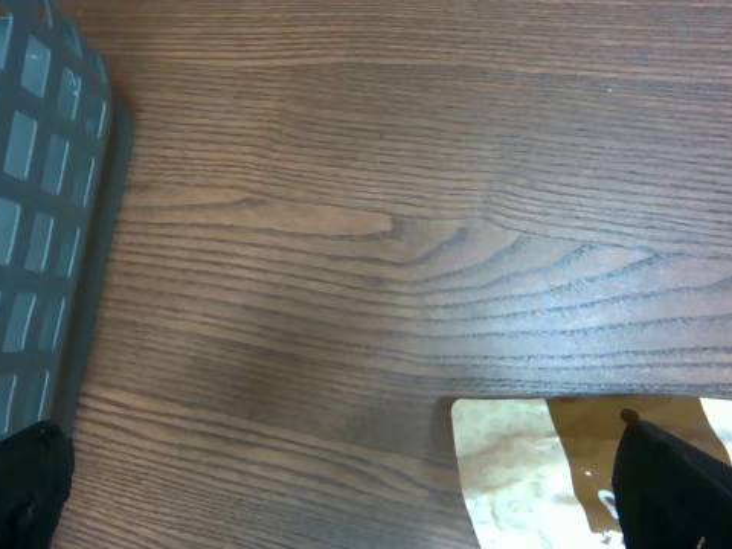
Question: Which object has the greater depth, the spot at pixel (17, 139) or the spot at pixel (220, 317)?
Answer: the spot at pixel (220, 317)

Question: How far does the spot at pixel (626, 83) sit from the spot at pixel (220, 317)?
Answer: roughly 0.252 metres

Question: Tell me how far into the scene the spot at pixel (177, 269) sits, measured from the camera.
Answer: roughly 0.282 metres

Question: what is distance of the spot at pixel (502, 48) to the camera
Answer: roughly 0.280 metres

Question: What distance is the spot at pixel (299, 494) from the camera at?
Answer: roughly 0.257 metres

